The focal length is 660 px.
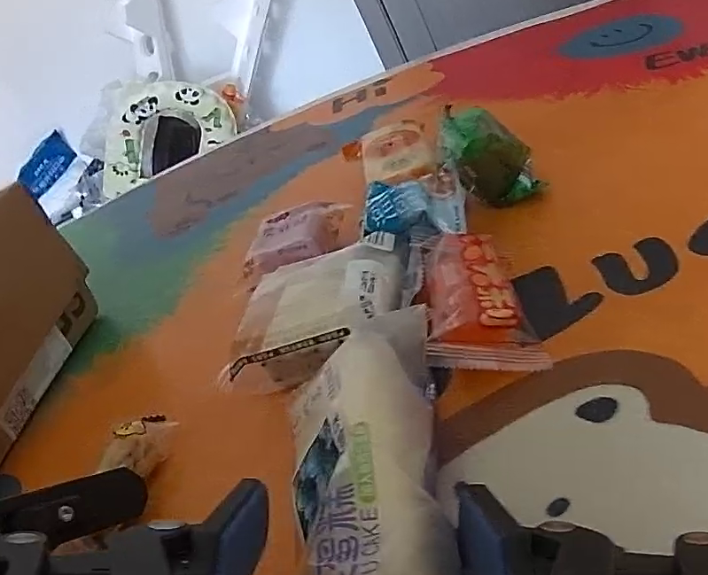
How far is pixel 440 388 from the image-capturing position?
0.699 ft

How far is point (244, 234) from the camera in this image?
0.40 m

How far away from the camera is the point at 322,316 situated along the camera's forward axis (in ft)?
0.73

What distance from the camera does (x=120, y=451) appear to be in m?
0.23

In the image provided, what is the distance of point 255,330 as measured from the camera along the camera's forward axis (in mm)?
242

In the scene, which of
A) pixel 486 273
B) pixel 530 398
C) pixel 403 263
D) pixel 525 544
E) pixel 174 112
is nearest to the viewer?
pixel 525 544

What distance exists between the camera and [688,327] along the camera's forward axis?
7.33 inches

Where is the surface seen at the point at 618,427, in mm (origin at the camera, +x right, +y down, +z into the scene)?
(73, 38, 169)

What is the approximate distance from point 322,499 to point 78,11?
2.08 meters

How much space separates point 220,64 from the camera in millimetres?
1878

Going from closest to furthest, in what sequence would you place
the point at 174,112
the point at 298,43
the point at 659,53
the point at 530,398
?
the point at 530,398
the point at 659,53
the point at 174,112
the point at 298,43

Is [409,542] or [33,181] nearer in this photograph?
[409,542]

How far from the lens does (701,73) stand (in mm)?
325

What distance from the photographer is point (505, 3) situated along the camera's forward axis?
1771 millimetres

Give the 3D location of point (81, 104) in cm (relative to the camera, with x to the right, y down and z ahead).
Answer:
(-87.5, -60.2, 196.5)

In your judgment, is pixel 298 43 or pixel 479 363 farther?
pixel 298 43

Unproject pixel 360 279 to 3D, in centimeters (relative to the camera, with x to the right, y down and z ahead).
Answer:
(0.2, -0.3, 23.2)

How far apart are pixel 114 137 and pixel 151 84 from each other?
176mm

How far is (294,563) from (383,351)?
72mm

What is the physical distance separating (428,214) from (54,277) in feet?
0.72

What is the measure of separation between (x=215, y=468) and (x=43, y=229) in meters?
0.20

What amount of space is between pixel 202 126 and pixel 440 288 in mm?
1591
